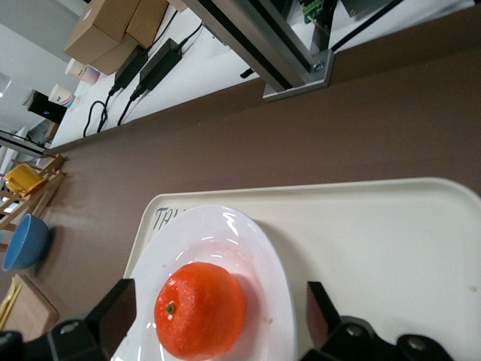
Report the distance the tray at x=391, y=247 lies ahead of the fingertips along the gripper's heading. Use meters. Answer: around 0.030 m
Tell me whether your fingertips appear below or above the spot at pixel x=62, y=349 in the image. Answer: above
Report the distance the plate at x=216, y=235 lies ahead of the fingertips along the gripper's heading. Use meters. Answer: around 0.136 m
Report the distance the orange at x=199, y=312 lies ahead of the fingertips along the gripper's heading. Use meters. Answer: around 0.038 m
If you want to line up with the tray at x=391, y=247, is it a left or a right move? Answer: right
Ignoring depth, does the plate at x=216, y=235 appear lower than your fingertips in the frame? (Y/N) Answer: N
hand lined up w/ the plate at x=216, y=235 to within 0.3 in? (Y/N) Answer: N
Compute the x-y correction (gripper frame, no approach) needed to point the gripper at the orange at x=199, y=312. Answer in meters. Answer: 0.019 m to the left / 0.038 m down
